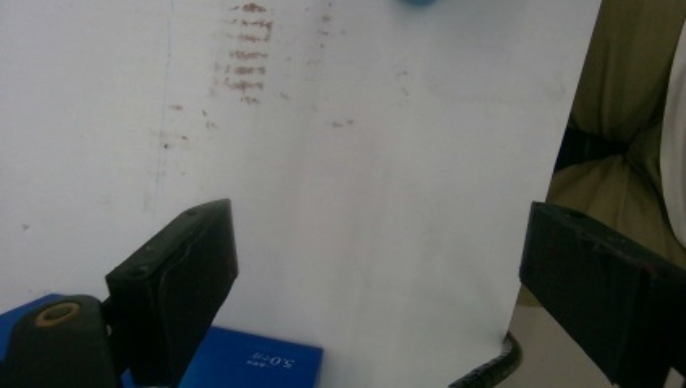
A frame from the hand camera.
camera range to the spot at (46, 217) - 296 mm
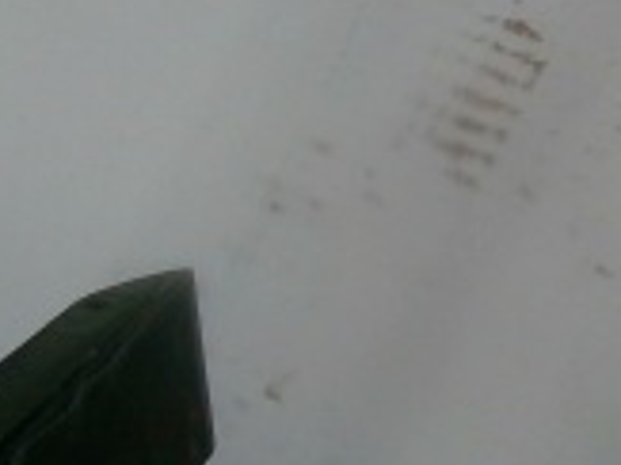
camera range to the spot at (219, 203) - 358 mm
